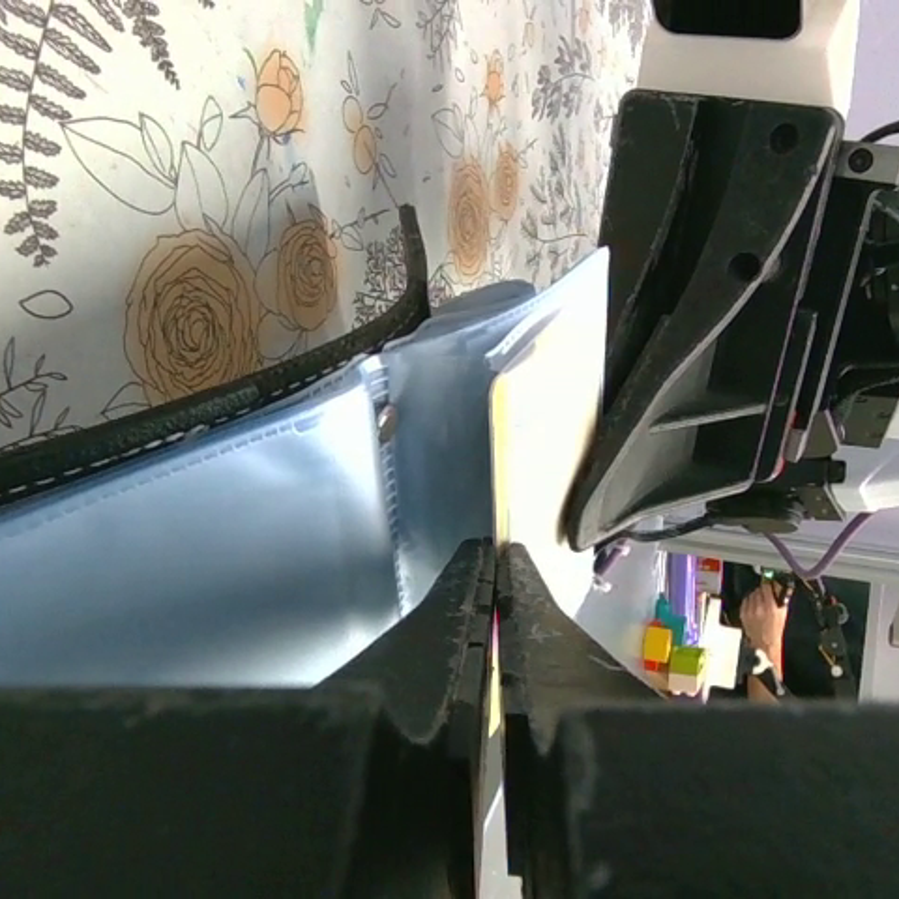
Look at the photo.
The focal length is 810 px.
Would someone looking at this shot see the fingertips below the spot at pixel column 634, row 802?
No.
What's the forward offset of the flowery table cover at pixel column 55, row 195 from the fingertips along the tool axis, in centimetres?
2.9 cm.
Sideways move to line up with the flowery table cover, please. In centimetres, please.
Left 6.7 cm.
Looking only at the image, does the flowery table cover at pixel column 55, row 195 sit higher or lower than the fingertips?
Higher.
